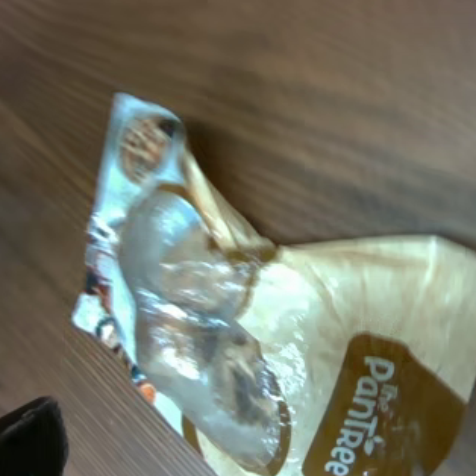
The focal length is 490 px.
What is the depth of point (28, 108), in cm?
32.0
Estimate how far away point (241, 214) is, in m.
0.258
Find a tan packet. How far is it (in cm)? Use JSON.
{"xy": [299, 347], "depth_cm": 20.1}
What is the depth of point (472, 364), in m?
0.197
